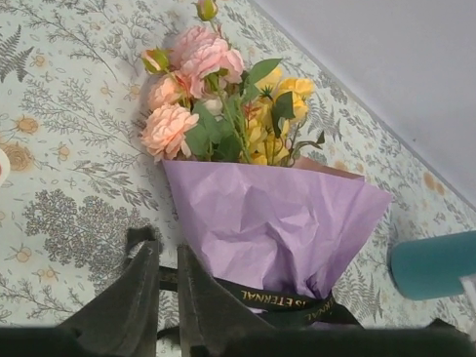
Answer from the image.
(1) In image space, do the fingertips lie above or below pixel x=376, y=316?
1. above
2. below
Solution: 1.
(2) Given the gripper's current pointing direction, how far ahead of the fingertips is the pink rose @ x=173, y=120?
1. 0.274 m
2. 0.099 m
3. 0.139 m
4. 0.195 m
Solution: 1.
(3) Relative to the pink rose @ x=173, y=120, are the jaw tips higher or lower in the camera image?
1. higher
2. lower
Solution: 2.
